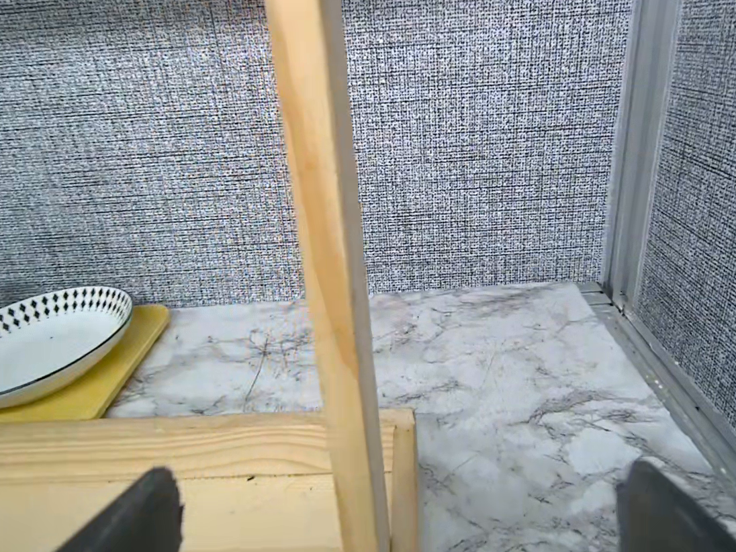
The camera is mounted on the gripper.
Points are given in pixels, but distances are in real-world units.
Straight-line distance, the spot at pixel 33,143 to the spot at pixel 113,232? A rough figure will do. Answer in a sentence.

The segment joining the spot at pixel 33,143 and the spot at pixel 113,232 has a length of 0.14 meters.

So how far is the spot at pixel 669,399 from the spot at pixel 131,384? A rough figure will do. Answer in a sentence.

Going straight from the spot at pixel 669,399 to the spot at pixel 131,384 covers 0.55 meters.

From the camera, how far is the spot at pixel 178,160? A rough figure will do. Answer in a sentence.

Looking through the camera, the spot at pixel 178,160 is about 0.57 meters away.

Determine whether the spot at pixel 33,143 is located at a distance greater than 0.3 meters from the camera.

Yes

Which would the camera see as farther away: the spot at pixel 524,67 or the spot at pixel 261,537? Answer in a sentence.

Depth comparison of the spot at pixel 524,67 and the spot at pixel 261,537: the farther is the spot at pixel 524,67.

What's the spatial distance between the spot at pixel 524,67 and the spot at pixel 178,160? A rough figure will do. Answer in a sentence.

In the real scene, the spot at pixel 524,67 and the spot at pixel 178,160 are separated by 0.42 meters, point to point.

Where along the depth axis is the spot at pixel 113,232, counting from the camera? A rough figure will do. Answer in a sentence.

The spot at pixel 113,232 has a depth from the camera of 0.62 meters.

